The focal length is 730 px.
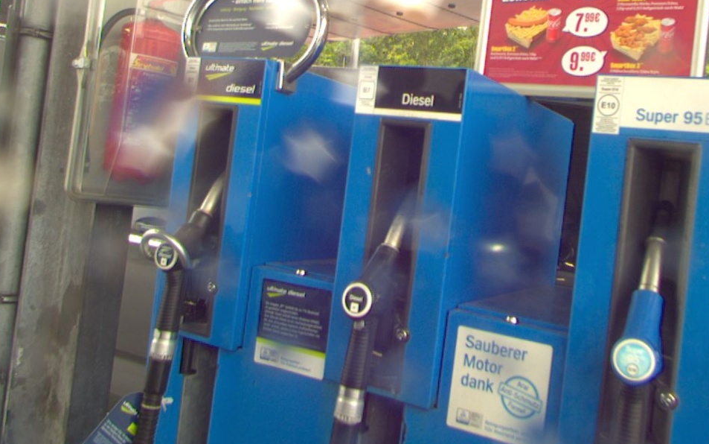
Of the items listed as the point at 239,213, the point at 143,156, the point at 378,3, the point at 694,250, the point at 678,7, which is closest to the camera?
the point at 678,7

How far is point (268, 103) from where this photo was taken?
1361 millimetres

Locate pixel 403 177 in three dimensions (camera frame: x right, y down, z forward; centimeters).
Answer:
(13, -11, 187)

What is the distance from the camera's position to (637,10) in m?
1.24

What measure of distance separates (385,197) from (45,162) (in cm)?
94

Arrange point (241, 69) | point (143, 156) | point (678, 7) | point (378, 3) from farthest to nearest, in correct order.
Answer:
1. point (378, 3)
2. point (143, 156)
3. point (241, 69)
4. point (678, 7)

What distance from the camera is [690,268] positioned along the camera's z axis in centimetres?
222

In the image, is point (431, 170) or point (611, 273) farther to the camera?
point (611, 273)

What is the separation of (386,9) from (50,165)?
1289cm

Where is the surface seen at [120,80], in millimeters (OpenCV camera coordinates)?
(-563, -326, 1748)

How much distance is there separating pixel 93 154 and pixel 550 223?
111 centimetres

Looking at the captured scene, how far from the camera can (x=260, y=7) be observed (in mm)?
1449

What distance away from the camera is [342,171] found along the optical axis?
1549 mm

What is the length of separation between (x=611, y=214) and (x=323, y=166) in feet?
2.85

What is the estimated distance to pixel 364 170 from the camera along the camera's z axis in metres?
1.63

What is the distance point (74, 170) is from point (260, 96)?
0.88 metres

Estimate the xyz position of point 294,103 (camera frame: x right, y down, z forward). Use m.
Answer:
(-0.11, -0.21, 1.32)

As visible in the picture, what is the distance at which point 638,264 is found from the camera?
2.28 metres

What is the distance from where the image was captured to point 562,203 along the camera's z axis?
1.66m

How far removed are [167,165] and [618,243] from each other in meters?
1.32

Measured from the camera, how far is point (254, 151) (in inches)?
55.3

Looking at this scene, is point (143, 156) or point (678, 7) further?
point (143, 156)
